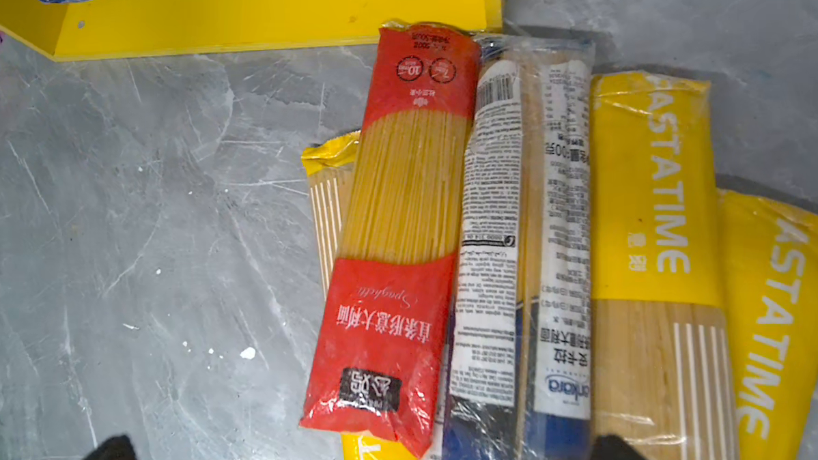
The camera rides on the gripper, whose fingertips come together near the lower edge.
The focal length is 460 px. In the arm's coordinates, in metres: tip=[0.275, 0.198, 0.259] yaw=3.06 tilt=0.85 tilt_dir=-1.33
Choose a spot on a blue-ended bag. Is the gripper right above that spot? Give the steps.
Blue-ended bag: at (524, 263)
Spot straight below the gripper: (466, 395)
Error right in the image ≈ 0.038 m
Error up in the image ≈ 0.069 m
Image right, in the arm's axes = (cos(yaw), sin(yaw)) = (cos(3.06), sin(3.06)) = (-0.997, 0.082)
Image up, in the arm's axes = (-sin(yaw), cos(yaw)) = (-0.082, -0.997)
Move = error right × image right + error up × image up = 0.038 × (-0.997, 0.082) + 0.069 × (-0.082, -0.997) = (-0.044, -0.066) m
New position = tip + move = (0.275, 0.198) + (-0.044, -0.066) = (0.231, 0.132) m
Distance to move = √((-0.044)² + (-0.066)²) = 0.079 m
Lined up (within 0.02 m)? 0.079 ≥ 0.02, so no
